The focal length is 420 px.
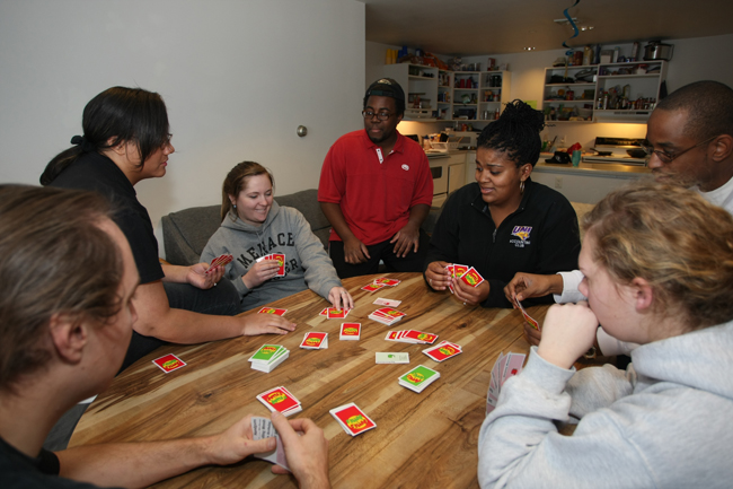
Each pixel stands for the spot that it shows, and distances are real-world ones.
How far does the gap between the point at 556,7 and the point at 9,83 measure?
546cm

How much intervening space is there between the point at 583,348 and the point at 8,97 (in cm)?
329

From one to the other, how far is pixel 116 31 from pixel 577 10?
5.18 meters

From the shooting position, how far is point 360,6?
182 inches

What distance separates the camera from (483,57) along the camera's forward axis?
9172 mm

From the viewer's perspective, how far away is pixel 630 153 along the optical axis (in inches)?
271

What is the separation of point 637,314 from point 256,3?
3.88 m

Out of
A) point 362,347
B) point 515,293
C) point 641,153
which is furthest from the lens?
point 641,153

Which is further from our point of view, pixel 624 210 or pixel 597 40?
pixel 597 40

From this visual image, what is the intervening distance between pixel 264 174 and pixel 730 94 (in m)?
2.18

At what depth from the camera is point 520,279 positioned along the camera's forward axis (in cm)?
178

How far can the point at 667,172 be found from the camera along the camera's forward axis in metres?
1.74

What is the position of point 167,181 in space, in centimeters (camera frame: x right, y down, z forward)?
(-158, -50, 335)

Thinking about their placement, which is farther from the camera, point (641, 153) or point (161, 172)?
point (641, 153)

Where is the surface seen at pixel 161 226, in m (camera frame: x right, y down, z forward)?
(-1.64, -0.14, 3.39)

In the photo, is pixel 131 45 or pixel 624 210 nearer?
pixel 624 210

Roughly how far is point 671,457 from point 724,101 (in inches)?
64.1

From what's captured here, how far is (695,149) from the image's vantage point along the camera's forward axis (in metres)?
1.69

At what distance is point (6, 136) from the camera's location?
2.57 metres

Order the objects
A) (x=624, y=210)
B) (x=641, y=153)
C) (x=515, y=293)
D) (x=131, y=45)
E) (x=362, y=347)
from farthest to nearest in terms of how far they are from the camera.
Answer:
(x=641, y=153), (x=131, y=45), (x=515, y=293), (x=362, y=347), (x=624, y=210)

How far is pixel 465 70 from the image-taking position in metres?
9.09

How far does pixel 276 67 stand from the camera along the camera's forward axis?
12.9 ft

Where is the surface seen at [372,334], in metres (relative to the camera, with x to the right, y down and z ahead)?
(0.02, 0.34, 1.60)
